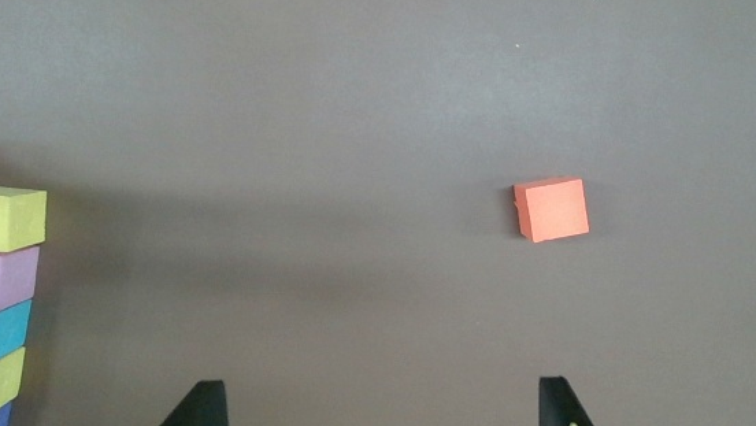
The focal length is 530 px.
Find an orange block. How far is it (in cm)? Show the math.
Location: (551, 204)
Endpoints: (547, 180), (556, 237)
Size in pixels = sqrt((556 - 547)^2 + (237 - 180)^2) = 58 px
Physical size: about 6.1 cm
Depth = focal length * physical size / size in pixels = 530 * 6.1 / 58 = 55.7 cm
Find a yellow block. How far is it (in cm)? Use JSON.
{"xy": [10, 211], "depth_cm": 55.1}
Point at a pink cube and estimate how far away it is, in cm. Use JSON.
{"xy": [7, 276], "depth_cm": 57.2}
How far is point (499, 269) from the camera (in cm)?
62.8
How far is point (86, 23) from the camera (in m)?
0.587
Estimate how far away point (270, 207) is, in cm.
61.4
